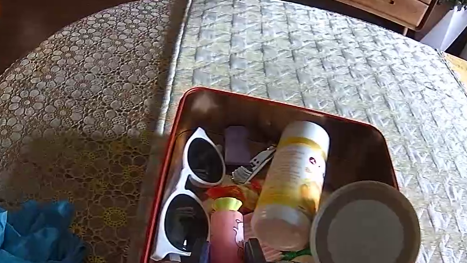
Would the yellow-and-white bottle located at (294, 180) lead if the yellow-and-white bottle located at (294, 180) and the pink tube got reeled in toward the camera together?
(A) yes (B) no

(B) no

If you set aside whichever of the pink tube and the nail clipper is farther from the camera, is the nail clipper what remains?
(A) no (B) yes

(A) no

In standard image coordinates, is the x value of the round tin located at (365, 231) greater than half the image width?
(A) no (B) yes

(B) yes

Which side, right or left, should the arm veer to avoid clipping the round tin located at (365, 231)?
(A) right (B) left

(B) left

